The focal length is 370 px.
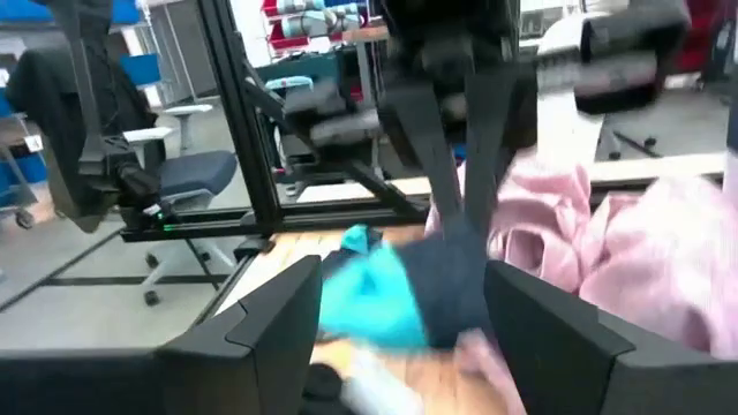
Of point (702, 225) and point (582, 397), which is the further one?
point (702, 225)

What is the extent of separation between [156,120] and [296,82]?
0.863 meters

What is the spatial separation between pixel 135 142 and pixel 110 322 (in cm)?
84.7

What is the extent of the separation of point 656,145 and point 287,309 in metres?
3.171

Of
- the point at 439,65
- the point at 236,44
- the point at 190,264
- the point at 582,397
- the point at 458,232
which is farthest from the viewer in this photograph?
the point at 190,264

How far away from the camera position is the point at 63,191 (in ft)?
4.904

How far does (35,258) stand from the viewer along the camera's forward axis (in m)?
2.344

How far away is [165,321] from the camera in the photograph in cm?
160.2

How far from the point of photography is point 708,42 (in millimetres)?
3291

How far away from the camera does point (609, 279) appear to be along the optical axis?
0.218m

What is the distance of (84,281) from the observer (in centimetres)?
200.4

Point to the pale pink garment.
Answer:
(646, 254)

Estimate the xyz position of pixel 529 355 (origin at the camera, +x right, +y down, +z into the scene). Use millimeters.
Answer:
(35, 32, 82)

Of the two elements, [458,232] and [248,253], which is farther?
[248,253]

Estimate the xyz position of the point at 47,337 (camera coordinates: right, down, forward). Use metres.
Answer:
(-1.413, 0.553, 1.624)

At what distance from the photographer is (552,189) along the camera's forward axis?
390 mm

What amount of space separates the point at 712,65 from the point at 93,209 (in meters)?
4.737

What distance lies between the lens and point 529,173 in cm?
39.7
